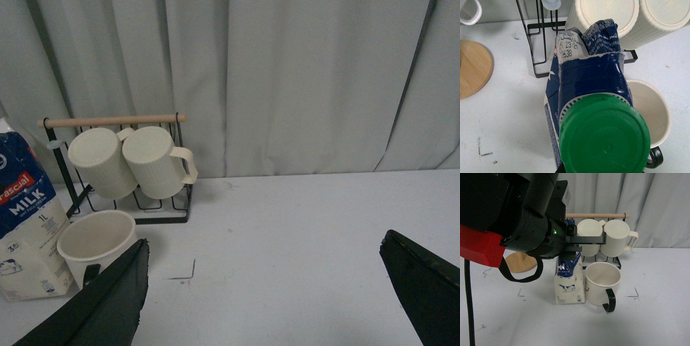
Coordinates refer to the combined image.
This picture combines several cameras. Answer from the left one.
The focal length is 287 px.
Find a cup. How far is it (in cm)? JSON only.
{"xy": [96, 233], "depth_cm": 40.5}
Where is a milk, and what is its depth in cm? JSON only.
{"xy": [26, 231], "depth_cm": 31.5}
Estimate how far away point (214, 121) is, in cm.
54.2
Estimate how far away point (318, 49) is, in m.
0.474
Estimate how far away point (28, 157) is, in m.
0.311
